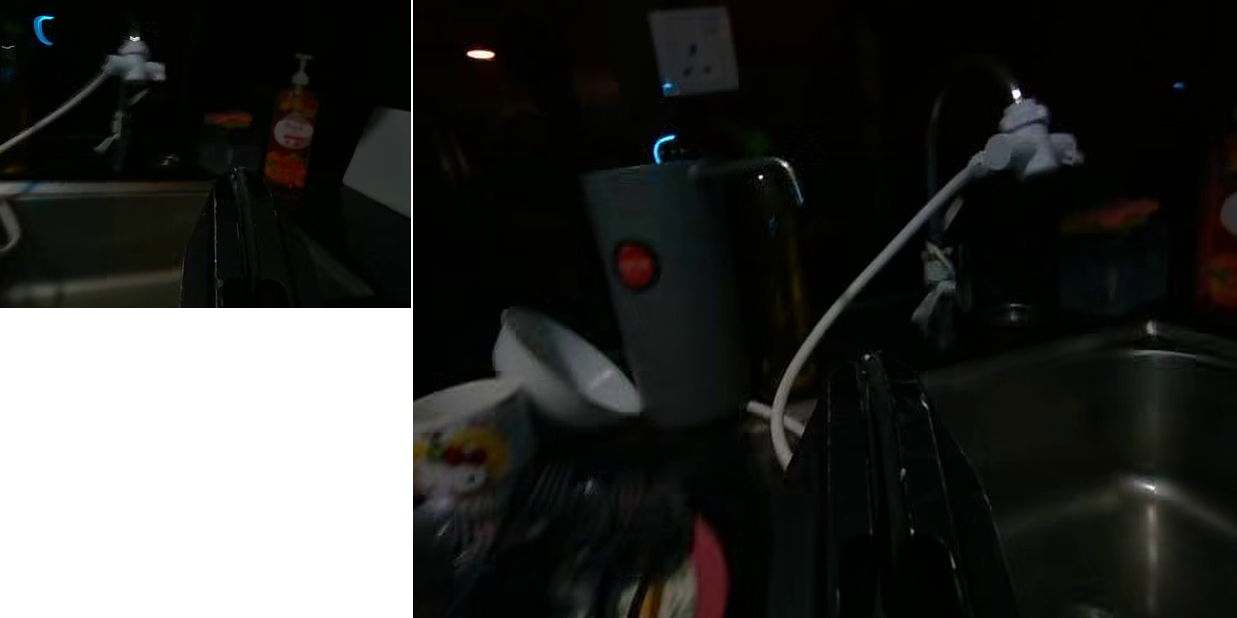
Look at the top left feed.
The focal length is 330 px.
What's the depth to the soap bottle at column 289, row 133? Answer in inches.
25.2in
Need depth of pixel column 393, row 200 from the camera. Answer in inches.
24.6in
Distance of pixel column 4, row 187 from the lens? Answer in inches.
22.1in
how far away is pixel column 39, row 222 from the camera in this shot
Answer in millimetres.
581mm
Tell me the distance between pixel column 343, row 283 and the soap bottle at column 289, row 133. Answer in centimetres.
30.4cm
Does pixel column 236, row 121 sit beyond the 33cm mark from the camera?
yes
